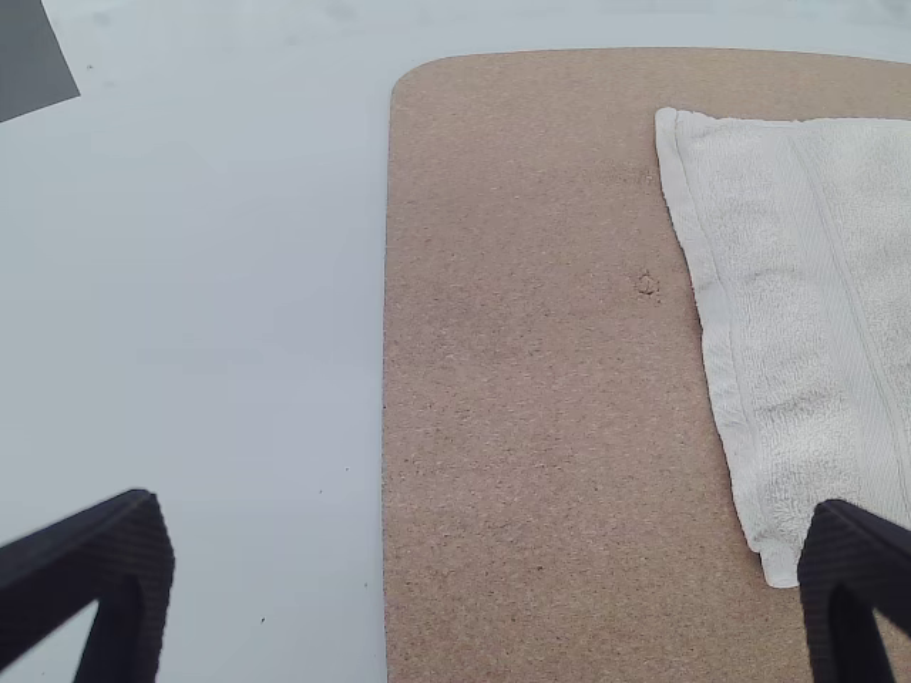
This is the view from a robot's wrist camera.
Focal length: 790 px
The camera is 293 millimetres above the tabletop.
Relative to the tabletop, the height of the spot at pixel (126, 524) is 214 millimetres.
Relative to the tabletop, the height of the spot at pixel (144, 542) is 208 millimetres.
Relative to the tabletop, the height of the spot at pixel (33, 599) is 231 millimetres.
